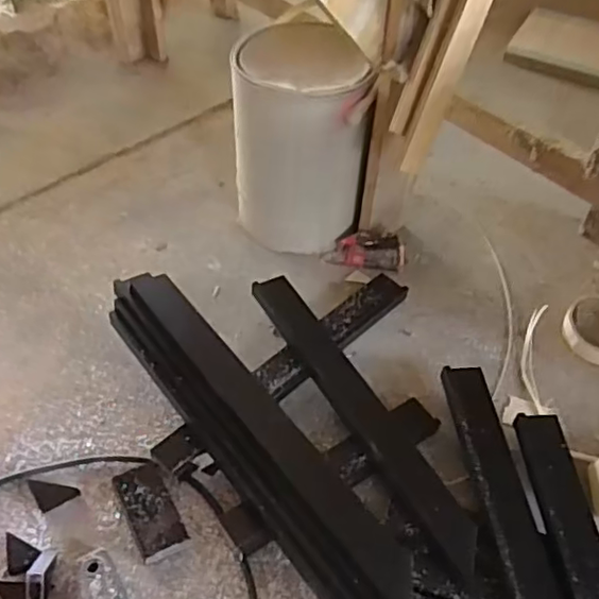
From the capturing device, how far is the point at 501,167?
1.023 m

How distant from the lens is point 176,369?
0.661 m

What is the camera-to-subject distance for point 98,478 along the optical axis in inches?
25.51

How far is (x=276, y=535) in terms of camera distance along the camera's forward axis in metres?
0.578

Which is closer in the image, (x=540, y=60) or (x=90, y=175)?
(x=90, y=175)

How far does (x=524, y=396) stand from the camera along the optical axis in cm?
73.7

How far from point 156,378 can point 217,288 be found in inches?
6.98

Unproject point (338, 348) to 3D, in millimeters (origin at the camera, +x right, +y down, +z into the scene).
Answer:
(44, 57, 734)

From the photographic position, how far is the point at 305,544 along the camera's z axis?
558 millimetres

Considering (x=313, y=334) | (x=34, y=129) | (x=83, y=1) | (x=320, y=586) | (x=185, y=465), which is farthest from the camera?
(x=83, y=1)

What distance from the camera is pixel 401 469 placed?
633mm

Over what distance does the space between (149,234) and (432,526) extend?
53.5cm

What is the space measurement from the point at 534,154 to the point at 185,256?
1.603 ft

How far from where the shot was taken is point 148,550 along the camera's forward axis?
0.592m

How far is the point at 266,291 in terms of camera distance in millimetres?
772

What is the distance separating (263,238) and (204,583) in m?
0.454

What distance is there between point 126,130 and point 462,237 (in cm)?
55.0

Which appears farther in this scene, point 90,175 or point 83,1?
point 83,1

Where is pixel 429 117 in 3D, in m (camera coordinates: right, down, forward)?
(0.134, -0.186, 0.680)

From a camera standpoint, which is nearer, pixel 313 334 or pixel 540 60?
pixel 313 334

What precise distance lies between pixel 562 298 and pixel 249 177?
16.90 inches

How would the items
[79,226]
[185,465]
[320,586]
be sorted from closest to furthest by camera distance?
[320,586], [185,465], [79,226]

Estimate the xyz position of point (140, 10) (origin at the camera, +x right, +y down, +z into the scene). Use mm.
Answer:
(-263, -477, 1104)
